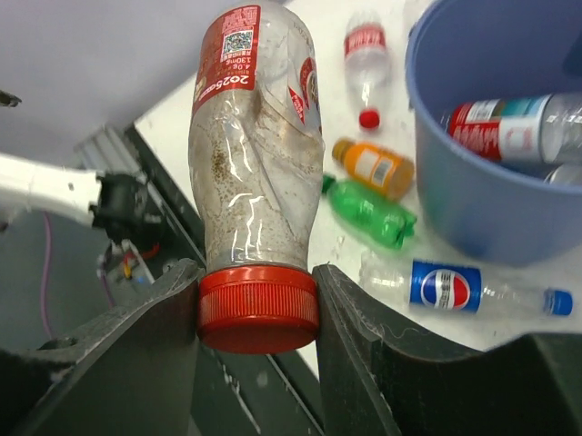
Which would the camera see as farther away: the spot at (512, 134) or the spot at (131, 378)?
Answer: spot at (512, 134)
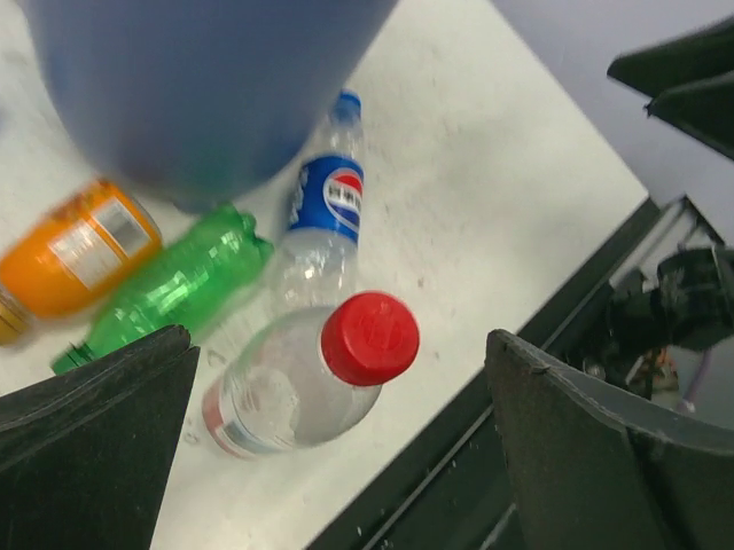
Which would the camera see as farther away: the spot at (506, 210) or the spot at (669, 117)?
Answer: spot at (506, 210)
